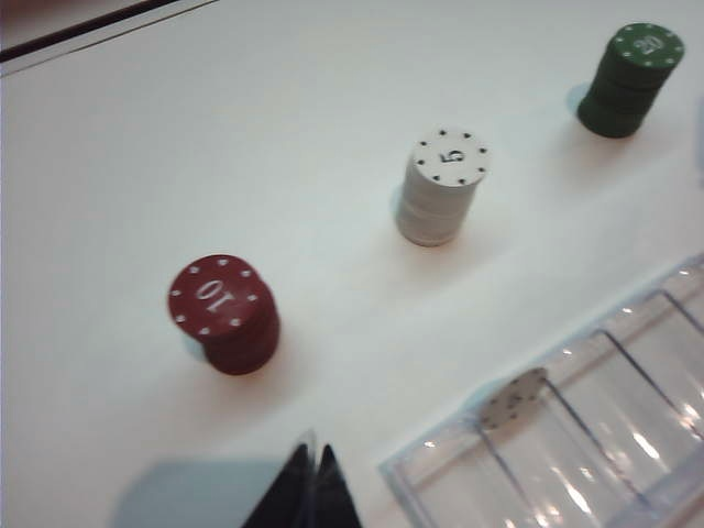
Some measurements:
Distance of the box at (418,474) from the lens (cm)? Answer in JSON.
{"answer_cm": 22.4}
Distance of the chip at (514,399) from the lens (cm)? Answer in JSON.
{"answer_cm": 22.2}
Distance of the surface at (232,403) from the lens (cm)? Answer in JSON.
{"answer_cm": 24.1}
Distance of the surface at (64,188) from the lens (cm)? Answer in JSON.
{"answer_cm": 30.5}
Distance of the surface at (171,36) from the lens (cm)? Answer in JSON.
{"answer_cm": 37.1}
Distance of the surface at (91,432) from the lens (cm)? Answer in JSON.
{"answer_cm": 23.5}
